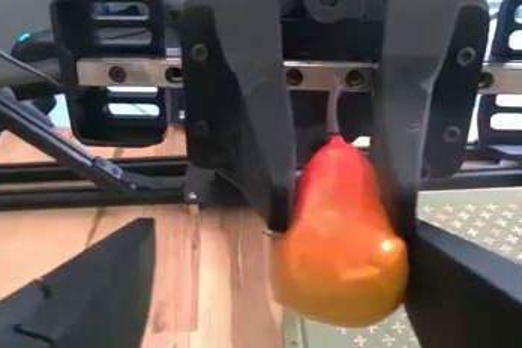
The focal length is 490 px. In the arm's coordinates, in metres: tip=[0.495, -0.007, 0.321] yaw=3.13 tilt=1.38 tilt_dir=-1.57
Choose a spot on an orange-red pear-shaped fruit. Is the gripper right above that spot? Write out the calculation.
Orange-red pear-shaped fruit: at (338, 240)
Spot straight below the gripper: (282, 231)
Offset right in the image ~ 0.008 m
Offset up in the image ~ -0.017 m
Image right, in the arm's axes = (cos(yaw), sin(yaw)) = (cos(3.13), sin(3.13)) = (-1.000, 0.012)
Image up, in the arm's axes = (-sin(yaw), cos(yaw)) = (-0.012, -1.000)
Move = offset right * image right + offset up * image up = 0.008 * (-1.000, 0.012) + (-0.017) * (-0.012, -1.000) = (-0.008, 0.017) m
New position = tip + move = (0.495, -0.007) + (-0.008, 0.017) = (0.487, 0.010) m
Length of the move = sqrt((-0.008)**2 + 0.017**2) = 0.019 m
Lined up (within 0.02 m)? 0.019 < 0.02, so yes
